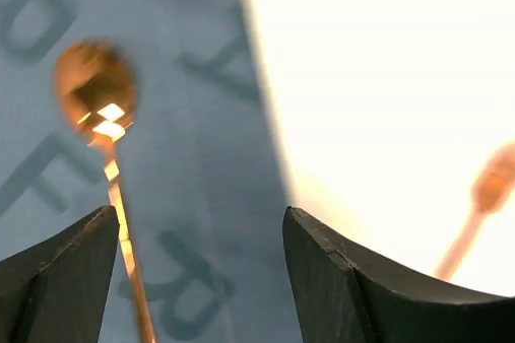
Which way is the spoon handle at (126, 252), left or right of the gripper jaws?
left
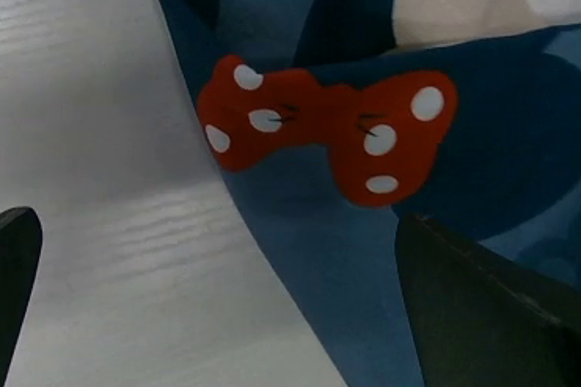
Which way is the red polka-dot bow at (325, 120), left or right of the gripper jaws?
right
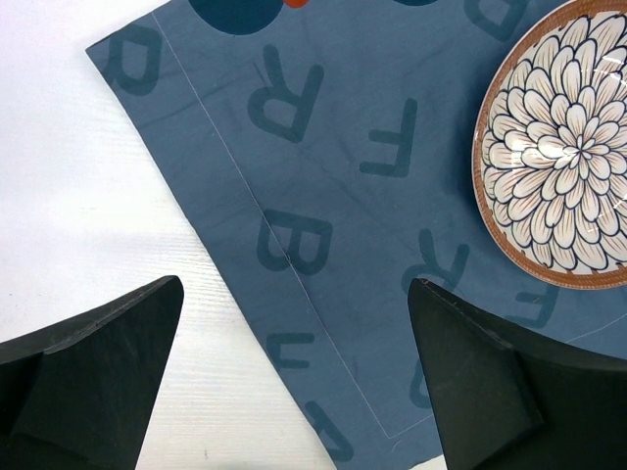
Which way is the plate at (573, 147), left or right of the gripper jaws?
right
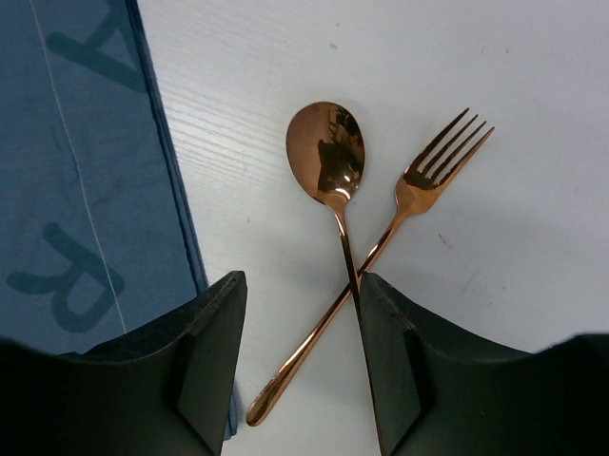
Which way is the copper spoon at (325, 151), left or right of the gripper jaws?
right
